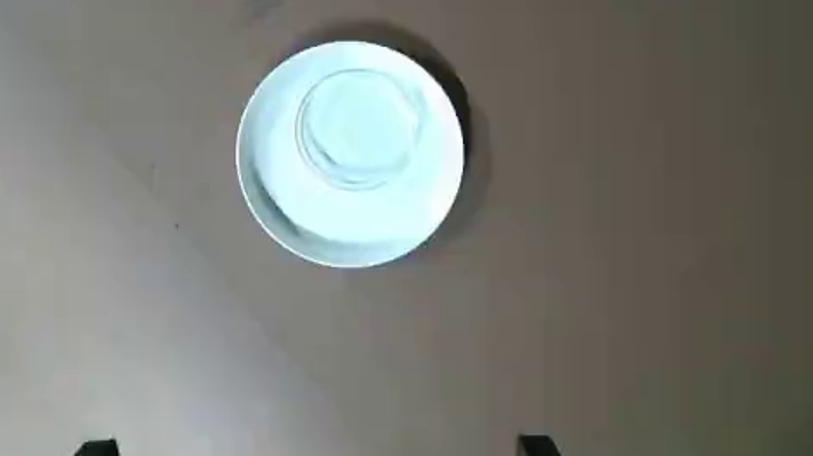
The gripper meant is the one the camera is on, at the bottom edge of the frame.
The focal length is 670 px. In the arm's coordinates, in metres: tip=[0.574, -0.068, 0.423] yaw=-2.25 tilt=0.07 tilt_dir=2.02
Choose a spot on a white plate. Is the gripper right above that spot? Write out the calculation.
White plate: at (349, 141)
Spot straight below the gripper: (366, 188)
Error right in the picture ≈ -0.014 m
Error up in the picture ≈ 0.039 m
Picture right, in the arm's axes = (cos(yaw), sin(yaw)) = (cos(-2.25), sin(-2.25)) = (-0.628, -0.778)
Picture up, in the arm's axes = (-sin(yaw), cos(yaw)) = (0.778, -0.628)
Move = error right × picture right + error up × picture up = -0.014 × (-0.628, -0.778) + 0.039 × (0.778, -0.628) = (0.039, -0.014) m
Target = tip + move = (0.574, -0.068) + (0.039, -0.014) = (0.613, -0.082) m
Length of the move = √(0.039² + (-0.014)²) = 0.041 m
Lined up (within 0.02 m)? 0.041 ≥ 0.02, so no
